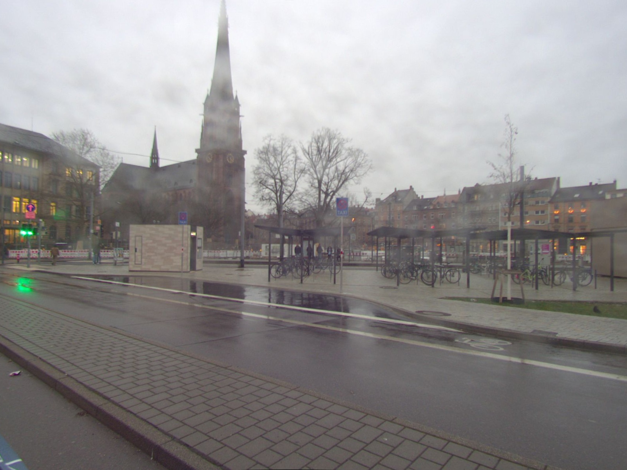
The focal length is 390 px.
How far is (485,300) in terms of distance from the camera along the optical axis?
13402 mm

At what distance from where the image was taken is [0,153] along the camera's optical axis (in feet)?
221

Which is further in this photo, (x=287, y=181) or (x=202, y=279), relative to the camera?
(x=287, y=181)

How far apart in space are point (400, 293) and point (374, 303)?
4.15 m

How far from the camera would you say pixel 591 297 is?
48.9 ft

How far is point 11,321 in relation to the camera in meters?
6.79

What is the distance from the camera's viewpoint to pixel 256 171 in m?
66.7

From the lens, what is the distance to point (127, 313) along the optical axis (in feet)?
74.1

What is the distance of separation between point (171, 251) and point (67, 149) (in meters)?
53.4

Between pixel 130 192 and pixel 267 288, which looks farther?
pixel 130 192

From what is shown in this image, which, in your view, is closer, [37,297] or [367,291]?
[37,297]

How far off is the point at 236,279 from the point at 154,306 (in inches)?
267

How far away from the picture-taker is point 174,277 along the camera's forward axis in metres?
22.8

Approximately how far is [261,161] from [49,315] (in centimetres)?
5909

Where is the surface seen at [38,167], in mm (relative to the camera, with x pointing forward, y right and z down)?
(74762, -54666, -13124)

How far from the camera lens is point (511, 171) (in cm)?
1291

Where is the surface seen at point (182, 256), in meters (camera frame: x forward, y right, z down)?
(19.41, -6.64, 1.06)

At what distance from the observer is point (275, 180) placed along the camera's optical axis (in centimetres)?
6315

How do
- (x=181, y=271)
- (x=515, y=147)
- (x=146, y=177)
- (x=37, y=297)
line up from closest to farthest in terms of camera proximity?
(x=37, y=297), (x=515, y=147), (x=181, y=271), (x=146, y=177)

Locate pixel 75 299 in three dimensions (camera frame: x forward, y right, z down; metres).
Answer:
(10.70, -6.75, 1.79)

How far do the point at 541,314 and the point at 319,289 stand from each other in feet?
24.2

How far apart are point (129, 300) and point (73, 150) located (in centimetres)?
5140

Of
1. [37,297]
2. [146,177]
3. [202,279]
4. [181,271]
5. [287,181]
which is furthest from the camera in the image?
[146,177]
